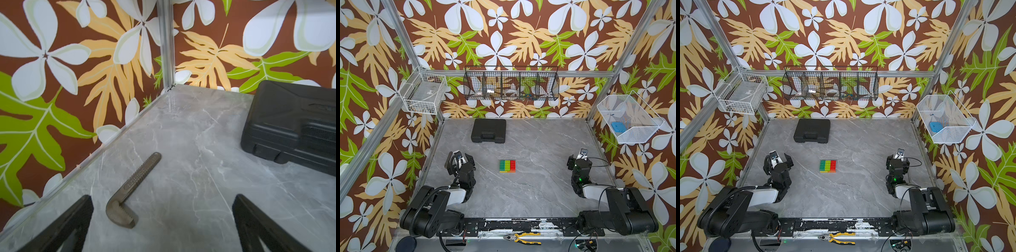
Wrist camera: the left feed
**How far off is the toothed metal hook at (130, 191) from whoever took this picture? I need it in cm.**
22.2

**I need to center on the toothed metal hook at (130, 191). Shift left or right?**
left

